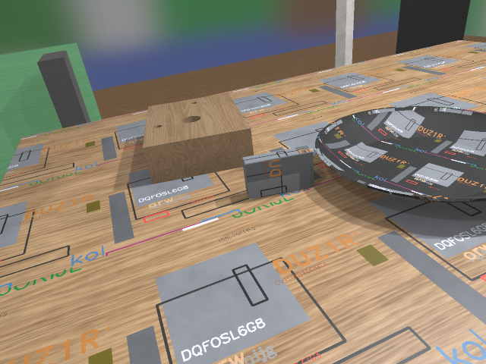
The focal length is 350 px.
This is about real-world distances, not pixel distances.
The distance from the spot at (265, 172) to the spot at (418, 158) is 19.1 cm.
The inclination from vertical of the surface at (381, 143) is 89 deg.
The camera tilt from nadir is 60 deg.
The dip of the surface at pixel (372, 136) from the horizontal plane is 28 deg.
